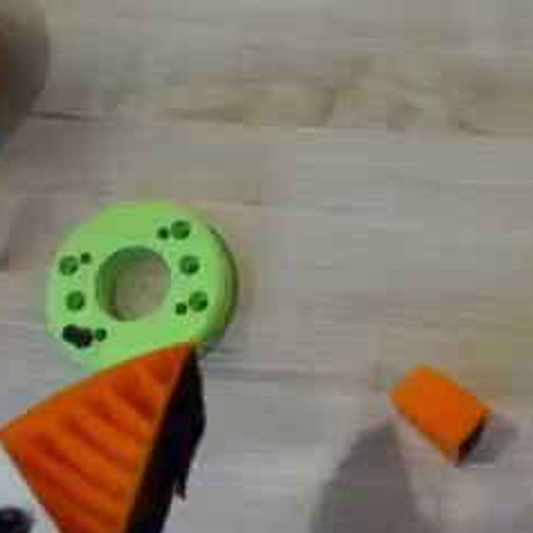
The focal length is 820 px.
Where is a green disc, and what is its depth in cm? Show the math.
Location: (140, 230)
Endpoints: (45, 297), (231, 264)
Span in the image = sqrt((231 - 45)^2 + (297 - 264)^2) = 189 px
True span: about 9.3 cm
Distance from the camera = focal length * true span / span in the image = 820 * 9.3 / 189 = 40.3 cm
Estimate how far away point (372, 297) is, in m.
0.41
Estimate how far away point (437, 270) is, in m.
0.41
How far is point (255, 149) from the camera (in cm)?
43.7
